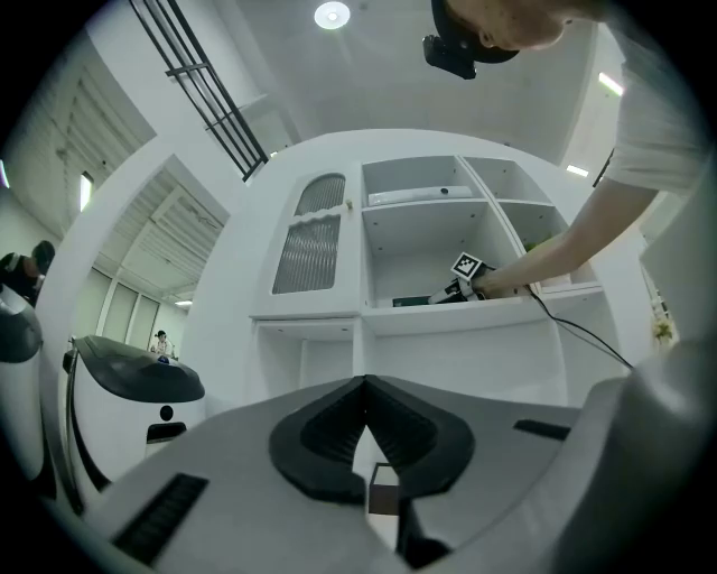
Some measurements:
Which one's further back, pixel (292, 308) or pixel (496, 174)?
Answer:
Probably pixel (496, 174).
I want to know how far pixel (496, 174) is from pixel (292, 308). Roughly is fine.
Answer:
I get 96 cm.
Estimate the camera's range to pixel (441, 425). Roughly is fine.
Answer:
Maybe 5 cm.
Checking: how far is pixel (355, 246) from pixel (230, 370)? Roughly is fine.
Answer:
Close to 77 cm.
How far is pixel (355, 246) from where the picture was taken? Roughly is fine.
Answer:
Pixel (355, 246) sits about 41 cm away.
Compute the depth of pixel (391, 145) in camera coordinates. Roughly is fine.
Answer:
Maybe 116 cm.
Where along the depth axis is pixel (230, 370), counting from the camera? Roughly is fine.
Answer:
61 cm from the camera.
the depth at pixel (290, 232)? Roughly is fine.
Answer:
I'd say 50 cm.
